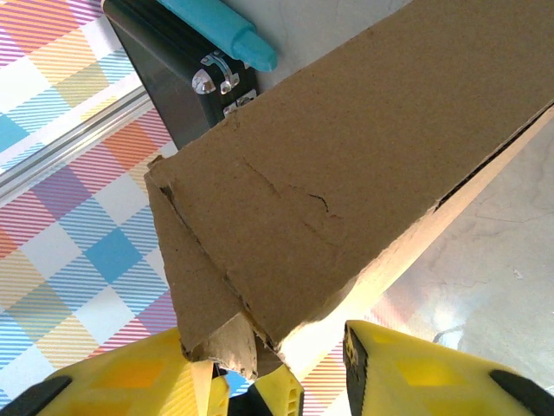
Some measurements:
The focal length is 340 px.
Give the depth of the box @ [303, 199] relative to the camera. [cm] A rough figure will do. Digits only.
8
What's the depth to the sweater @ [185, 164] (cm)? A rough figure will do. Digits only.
not visible
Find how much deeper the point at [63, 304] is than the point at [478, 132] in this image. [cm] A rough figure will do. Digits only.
60
